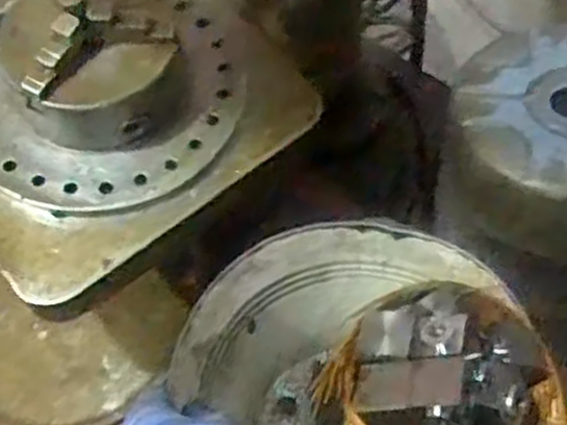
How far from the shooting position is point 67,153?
58.8cm

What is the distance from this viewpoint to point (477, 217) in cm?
72.1

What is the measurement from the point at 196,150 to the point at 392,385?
245 millimetres

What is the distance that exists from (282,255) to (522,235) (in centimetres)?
24.1

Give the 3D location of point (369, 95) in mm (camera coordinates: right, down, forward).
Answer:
(90, -122, 829)

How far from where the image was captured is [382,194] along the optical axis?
2.638 feet

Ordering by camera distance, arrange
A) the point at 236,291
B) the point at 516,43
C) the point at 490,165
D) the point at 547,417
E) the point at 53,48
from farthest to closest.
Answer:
the point at 516,43
the point at 490,165
the point at 236,291
the point at 53,48
the point at 547,417

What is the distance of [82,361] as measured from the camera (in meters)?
0.72

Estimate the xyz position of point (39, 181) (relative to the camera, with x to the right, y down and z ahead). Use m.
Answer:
(-0.171, -0.022, 0.580)

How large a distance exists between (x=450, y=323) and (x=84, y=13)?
314 millimetres

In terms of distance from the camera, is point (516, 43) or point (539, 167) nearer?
point (539, 167)

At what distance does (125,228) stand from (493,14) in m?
0.96

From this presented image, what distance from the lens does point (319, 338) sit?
0.68m

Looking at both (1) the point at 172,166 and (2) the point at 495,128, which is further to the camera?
(2) the point at 495,128

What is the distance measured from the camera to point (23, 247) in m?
0.57

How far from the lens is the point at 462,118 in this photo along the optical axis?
0.70 metres

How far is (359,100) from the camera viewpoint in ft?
2.67

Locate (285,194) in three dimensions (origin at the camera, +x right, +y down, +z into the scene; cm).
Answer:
(0.2, -1.8, 76.7)

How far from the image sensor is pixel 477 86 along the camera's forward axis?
0.72 m

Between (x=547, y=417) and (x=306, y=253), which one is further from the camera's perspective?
(x=306, y=253)

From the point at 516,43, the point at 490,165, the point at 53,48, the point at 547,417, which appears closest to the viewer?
the point at 547,417

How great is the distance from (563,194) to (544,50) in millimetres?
159

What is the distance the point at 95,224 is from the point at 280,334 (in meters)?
0.19
